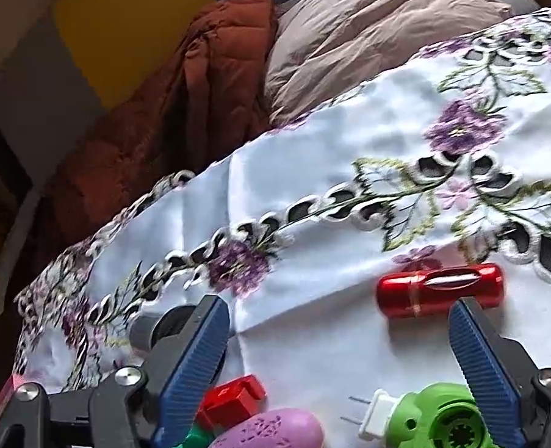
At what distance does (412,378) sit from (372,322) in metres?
0.045

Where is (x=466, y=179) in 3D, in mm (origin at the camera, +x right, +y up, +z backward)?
(135, 31, -242)

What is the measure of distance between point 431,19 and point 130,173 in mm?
542

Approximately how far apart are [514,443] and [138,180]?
2.108 ft

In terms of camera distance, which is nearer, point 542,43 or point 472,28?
point 542,43

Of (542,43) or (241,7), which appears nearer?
(542,43)

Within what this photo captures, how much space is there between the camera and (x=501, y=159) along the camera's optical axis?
9.12 inches

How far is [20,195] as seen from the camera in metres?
1.091

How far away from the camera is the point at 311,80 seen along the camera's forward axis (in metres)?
0.479

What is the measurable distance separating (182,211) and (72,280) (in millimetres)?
201

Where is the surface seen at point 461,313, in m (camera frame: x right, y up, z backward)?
(0.055, -0.028, -0.101)

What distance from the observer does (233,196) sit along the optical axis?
1.174ft

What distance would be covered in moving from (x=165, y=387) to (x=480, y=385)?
0.078 metres

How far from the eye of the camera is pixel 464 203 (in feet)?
0.761

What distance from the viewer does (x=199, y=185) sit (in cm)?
40.8

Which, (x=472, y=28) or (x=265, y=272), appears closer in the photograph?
(x=265, y=272)

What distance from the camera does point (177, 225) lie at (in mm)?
385

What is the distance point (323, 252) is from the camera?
271 millimetres

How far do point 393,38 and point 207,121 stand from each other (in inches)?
12.54

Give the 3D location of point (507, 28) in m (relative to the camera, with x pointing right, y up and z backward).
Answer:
(0.246, 0.214, -0.311)

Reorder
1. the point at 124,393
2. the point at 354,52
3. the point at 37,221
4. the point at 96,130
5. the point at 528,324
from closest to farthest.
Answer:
the point at 124,393 < the point at 528,324 < the point at 354,52 < the point at 96,130 < the point at 37,221

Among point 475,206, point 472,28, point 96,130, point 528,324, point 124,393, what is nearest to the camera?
point 124,393

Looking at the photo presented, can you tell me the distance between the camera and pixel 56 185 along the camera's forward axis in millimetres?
792
